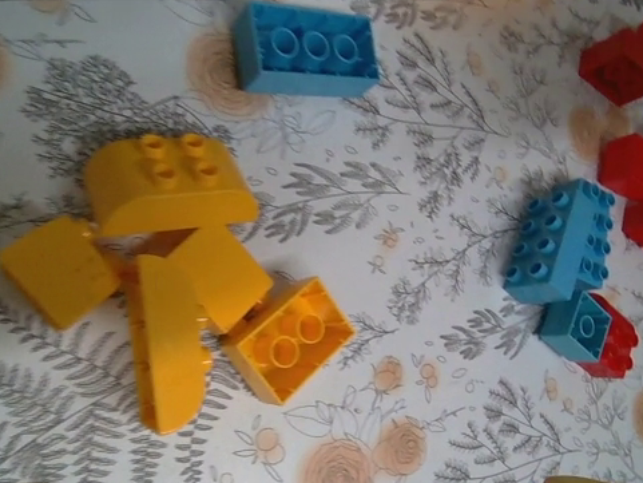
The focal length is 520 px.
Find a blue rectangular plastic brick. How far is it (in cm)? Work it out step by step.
Position in the image: (293, 50)
Opposite edges: (236, 46), (375, 53)
Size in the image = sqrt((375 - 236)**2 + (53 - 46)**2) = 139 px
Physical size ~ 6.7 cm
Depth = focal length * physical size / size in the image = 520 * 6.7 / 139 = 25.1 cm
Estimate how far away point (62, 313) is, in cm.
16.9
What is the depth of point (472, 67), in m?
0.309
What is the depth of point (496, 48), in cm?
32.0
